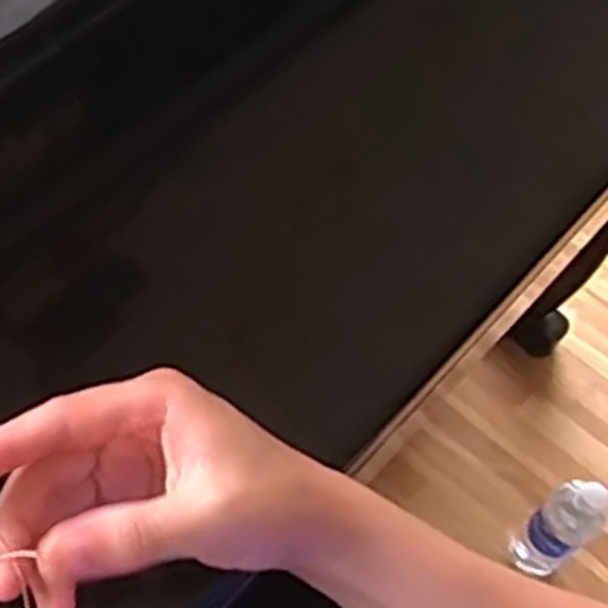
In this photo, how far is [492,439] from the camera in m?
1.29

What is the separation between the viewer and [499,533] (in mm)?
1245

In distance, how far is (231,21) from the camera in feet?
2.03

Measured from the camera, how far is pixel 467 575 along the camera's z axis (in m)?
0.40

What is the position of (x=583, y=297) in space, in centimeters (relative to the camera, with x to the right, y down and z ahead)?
(39.5, -1.1, 140.1)

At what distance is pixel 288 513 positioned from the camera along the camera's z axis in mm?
357

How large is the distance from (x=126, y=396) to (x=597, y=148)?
0.69 m

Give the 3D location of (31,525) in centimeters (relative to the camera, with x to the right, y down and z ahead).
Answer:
(-9.8, 7.9, 34.0)

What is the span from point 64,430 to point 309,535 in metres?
0.10

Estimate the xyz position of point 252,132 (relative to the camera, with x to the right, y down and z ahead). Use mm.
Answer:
(-41, -136, 752)

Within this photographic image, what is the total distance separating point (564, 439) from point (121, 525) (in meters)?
1.07

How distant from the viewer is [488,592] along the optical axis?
1.301ft

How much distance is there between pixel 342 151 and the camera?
792 mm

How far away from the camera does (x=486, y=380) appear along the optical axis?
1320 mm

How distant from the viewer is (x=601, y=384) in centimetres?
134.1
